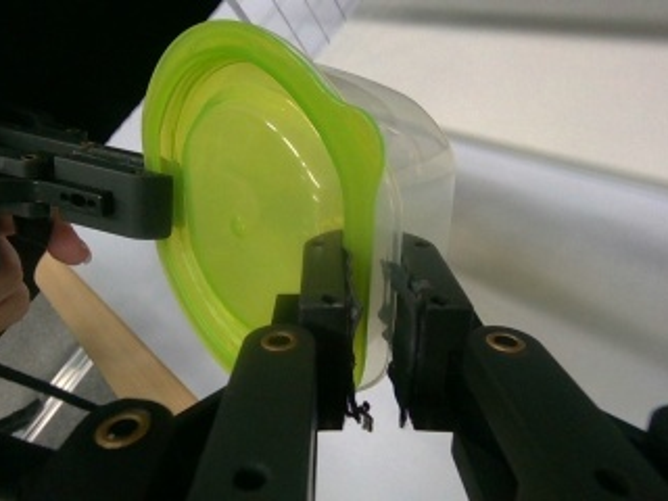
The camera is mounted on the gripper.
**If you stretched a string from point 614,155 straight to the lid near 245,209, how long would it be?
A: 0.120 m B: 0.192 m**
B

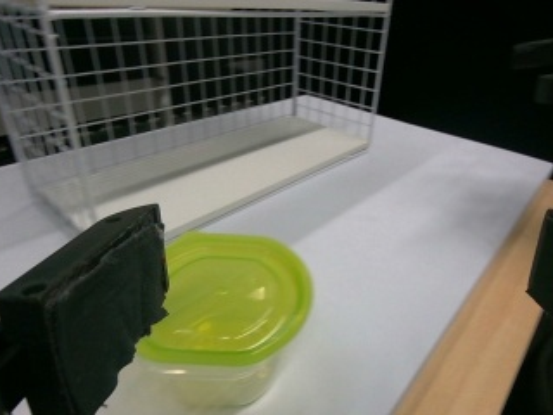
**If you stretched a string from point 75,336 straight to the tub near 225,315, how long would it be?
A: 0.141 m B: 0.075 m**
A

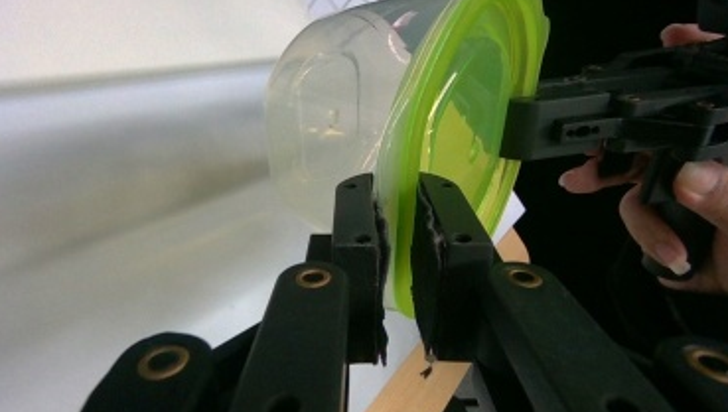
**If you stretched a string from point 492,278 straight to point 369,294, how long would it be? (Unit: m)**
0.022 m

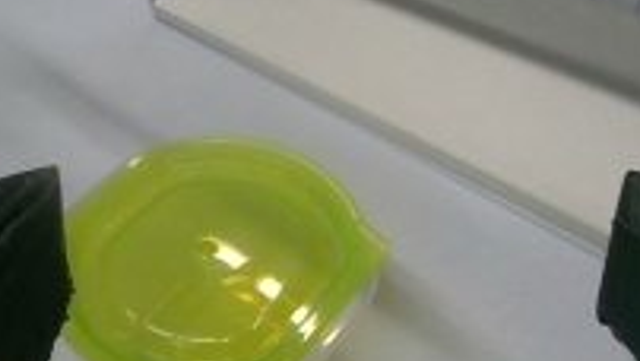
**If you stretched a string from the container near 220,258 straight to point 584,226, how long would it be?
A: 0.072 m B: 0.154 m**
B

